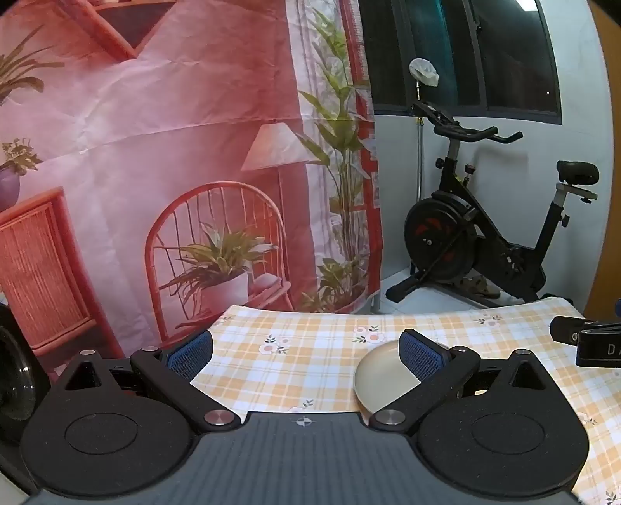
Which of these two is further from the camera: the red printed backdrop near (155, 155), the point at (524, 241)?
the point at (524, 241)
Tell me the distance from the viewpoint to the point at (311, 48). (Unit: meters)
around 0.728 m
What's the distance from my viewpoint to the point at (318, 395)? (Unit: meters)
around 0.442 m
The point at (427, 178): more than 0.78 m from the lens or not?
yes
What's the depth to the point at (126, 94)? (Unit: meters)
around 0.443 m
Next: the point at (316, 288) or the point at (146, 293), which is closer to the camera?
the point at (146, 293)
